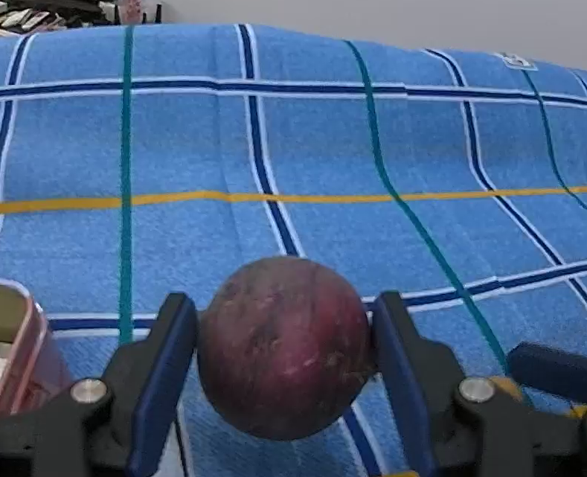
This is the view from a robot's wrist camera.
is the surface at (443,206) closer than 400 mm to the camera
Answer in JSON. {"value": true}
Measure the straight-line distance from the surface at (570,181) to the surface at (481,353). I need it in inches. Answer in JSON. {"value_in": 8.2}
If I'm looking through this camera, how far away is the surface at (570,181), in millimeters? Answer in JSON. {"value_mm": 313}
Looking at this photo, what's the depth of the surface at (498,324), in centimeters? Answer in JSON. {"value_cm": 20.0}
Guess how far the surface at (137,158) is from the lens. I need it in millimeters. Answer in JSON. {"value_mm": 247}
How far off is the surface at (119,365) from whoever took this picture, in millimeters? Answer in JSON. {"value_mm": 89}
